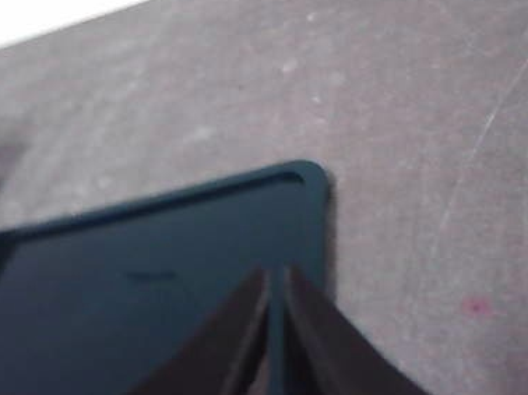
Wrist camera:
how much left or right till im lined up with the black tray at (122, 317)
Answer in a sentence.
Measured left/right from the fingertips, the black tray at (122, 317) sits 7.5 cm left.
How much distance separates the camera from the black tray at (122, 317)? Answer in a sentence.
The depth of the black tray at (122, 317) is 31.2 cm.
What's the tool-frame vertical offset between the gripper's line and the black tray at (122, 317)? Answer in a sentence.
According to the wrist camera, the black tray at (122, 317) sits relative to the claw's center line at 12.6 cm down.
